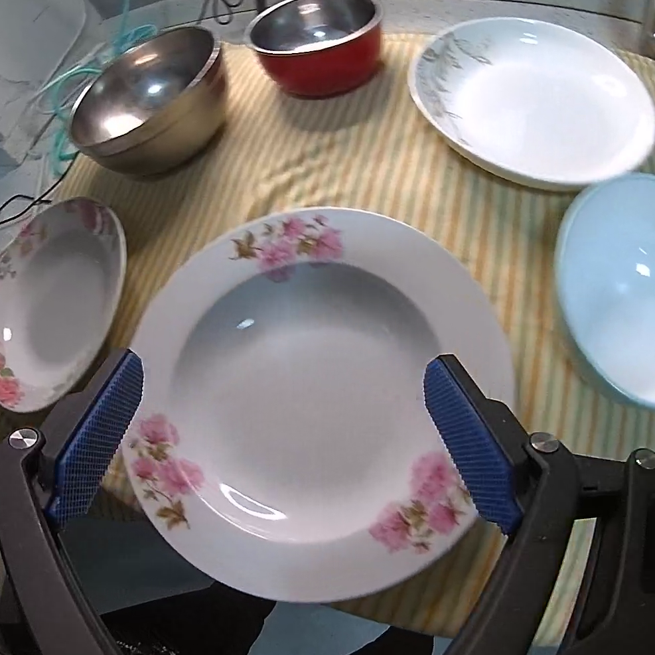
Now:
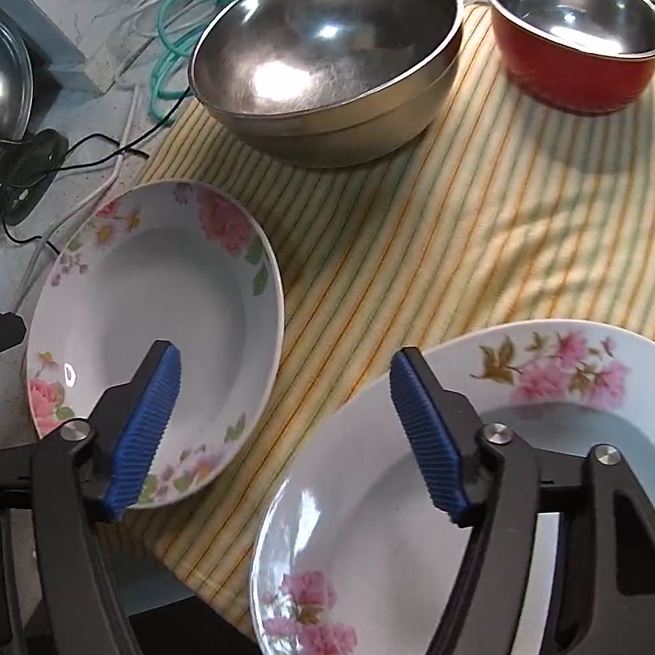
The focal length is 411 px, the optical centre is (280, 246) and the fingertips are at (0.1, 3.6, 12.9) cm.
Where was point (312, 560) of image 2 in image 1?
[154, 406]
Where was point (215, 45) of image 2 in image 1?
[84, 111]
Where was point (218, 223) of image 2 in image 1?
[92, 219]
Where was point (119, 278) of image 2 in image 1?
[37, 277]
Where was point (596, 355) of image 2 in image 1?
[312, 227]
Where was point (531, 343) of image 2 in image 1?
[264, 230]
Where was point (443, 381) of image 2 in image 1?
[212, 266]
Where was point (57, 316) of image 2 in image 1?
out of view
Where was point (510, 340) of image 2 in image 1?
[250, 232]
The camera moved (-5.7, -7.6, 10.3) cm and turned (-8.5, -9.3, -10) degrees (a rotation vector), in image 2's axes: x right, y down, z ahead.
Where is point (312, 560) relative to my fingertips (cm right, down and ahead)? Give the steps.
In image 1: (154, 406)
Lens distortion: too large to triangulate
Depth by eye ≈ 12.3 cm
Right of the camera ≈ 1.2 cm
Down from the camera ≈ 12.1 cm
Offset = (right, down, depth) - fingertips = (1.2, 12.1, 12.3) - (0.1, 3.6, 12.9) = (1.1, 8.5, -0.6) cm
Would the fingertips close on that exact spot? no
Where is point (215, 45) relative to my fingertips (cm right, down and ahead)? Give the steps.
In image 1: (84, 111)
Lens distortion: too large to triangulate
Depth by eye ≈ 21.9 cm
Right of the camera ≈ -3.8 cm
Down from the camera ≈ -11.8 cm
Offset = (right, down, depth) - fingertips = (-3.8, -11.8, 21.9) - (0.1, 3.6, 12.9) = (-3.9, -15.4, 9.0) cm
Would the fingertips close on that exact spot? no
